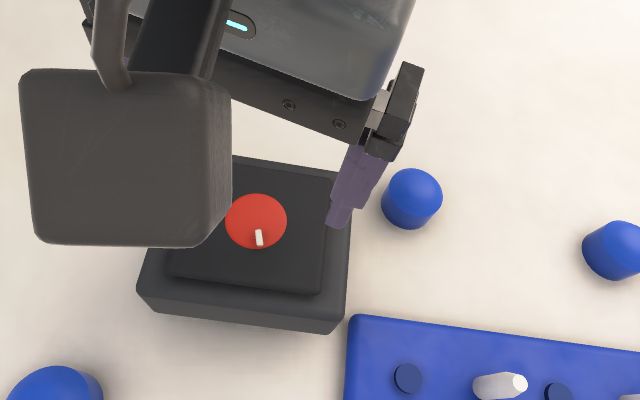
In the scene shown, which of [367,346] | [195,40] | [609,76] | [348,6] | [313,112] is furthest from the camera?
[609,76]

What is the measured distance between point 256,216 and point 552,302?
28.1 cm

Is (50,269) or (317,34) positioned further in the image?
(50,269)

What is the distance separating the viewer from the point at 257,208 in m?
0.272

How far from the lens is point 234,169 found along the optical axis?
28.3 cm

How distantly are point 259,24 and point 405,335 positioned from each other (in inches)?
10.64

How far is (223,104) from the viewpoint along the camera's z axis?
0.066 metres

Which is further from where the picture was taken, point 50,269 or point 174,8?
point 50,269

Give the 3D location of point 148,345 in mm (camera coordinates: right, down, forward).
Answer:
(-128, 108, 307)

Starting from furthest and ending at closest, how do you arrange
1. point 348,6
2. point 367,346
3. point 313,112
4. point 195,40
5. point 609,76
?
point 609,76 → point 367,346 → point 313,112 → point 348,6 → point 195,40

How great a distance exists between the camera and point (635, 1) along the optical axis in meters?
0.617

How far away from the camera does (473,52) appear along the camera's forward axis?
512 mm

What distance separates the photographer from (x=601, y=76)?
525mm

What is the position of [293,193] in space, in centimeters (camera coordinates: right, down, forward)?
(-1.8, -0.4, 28.1)

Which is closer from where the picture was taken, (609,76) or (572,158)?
(572,158)

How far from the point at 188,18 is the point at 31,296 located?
0.330 meters

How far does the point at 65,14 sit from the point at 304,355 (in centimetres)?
43.5

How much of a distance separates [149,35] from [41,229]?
0.033 meters

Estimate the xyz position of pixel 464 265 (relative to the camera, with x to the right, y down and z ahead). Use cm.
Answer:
(13.1, 5.9, 37.4)

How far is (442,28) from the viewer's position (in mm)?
526

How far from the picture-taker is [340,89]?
12.2 cm

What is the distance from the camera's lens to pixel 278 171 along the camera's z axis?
28.8cm

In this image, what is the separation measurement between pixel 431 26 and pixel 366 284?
0.354 m
